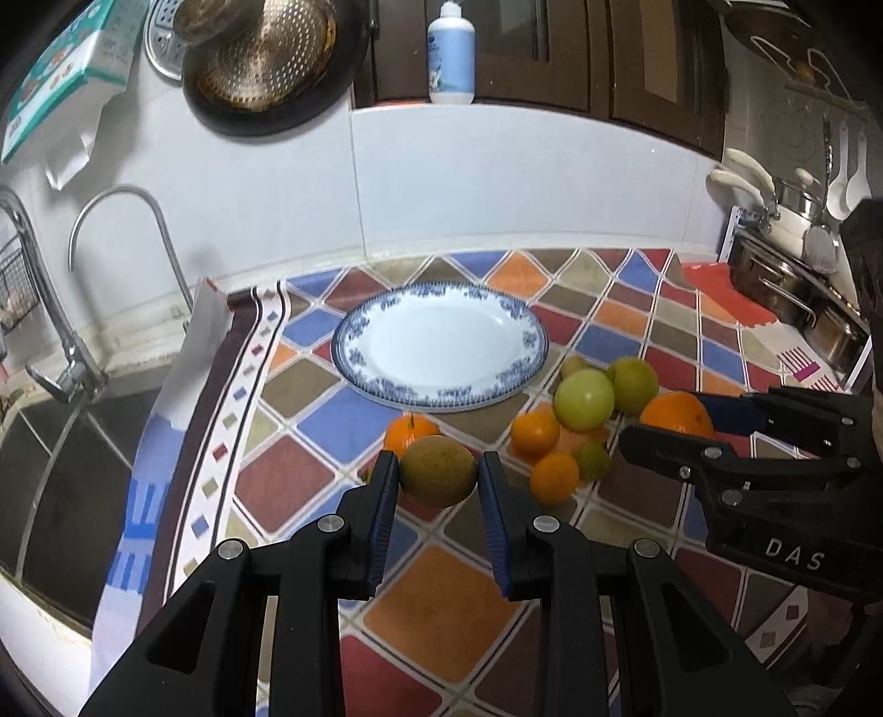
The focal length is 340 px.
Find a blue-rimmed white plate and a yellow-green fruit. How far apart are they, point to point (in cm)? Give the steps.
Blue-rimmed white plate: at (434, 347), depth ≈ 34.3 cm
Yellow-green fruit: at (436, 471), depth ≈ 11.2 cm
Difference in the image plane ≈ 6.1 cm
Depth difference = 34.3 − 11.2 = 23.1 cm
Distance = √(difference in the image plane² + depth difference²) = √(6.1² + 23.1²) = 23.9 cm
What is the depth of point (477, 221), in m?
0.432
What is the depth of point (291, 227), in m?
0.384
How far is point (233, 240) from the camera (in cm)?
37.1
